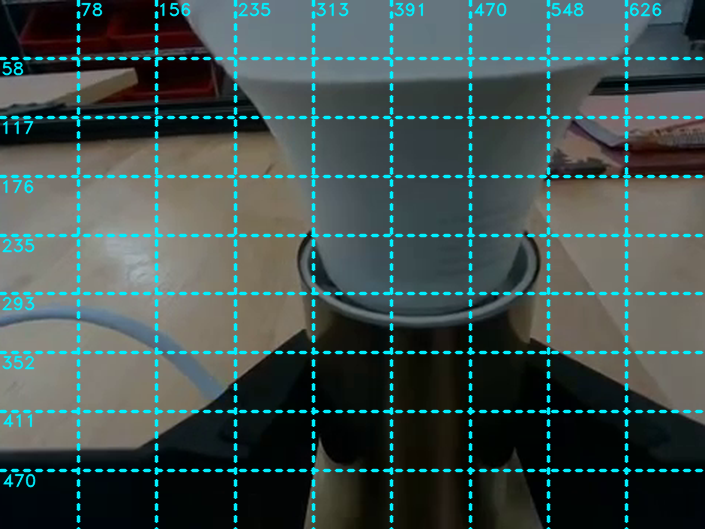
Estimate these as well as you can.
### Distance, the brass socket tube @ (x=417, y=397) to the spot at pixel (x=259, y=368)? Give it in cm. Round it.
3 centimeters

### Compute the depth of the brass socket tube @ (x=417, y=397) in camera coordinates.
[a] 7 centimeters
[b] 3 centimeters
[a]

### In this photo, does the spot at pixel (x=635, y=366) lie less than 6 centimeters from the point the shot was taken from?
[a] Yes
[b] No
[b]

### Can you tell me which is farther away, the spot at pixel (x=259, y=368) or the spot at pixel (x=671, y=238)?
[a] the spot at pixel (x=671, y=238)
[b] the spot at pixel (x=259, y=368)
[a]

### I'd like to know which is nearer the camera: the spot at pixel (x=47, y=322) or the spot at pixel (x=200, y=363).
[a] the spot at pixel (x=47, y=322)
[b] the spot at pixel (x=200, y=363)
[b]

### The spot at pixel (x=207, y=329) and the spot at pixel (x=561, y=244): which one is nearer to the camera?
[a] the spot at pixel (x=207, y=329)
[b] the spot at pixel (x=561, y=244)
[a]

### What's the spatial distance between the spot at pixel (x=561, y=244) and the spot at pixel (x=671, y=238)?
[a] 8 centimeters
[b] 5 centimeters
[b]

